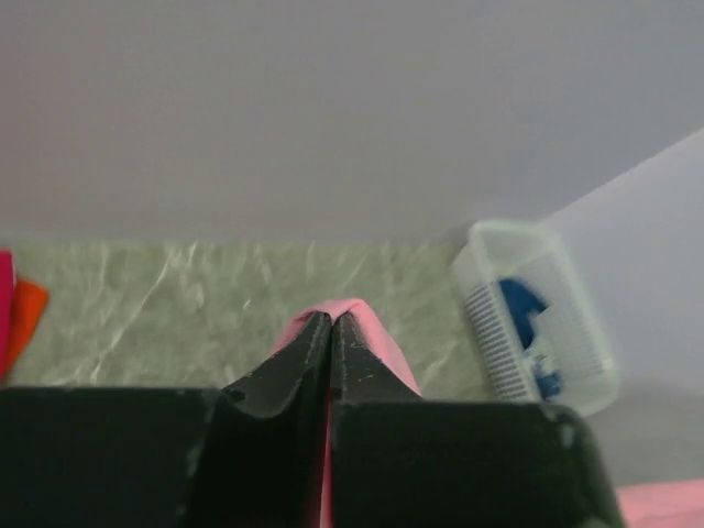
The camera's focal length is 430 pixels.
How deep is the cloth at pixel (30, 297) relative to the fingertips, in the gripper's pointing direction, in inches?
about 6.4 in
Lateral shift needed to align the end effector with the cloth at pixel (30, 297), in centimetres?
left: 31.8 cm
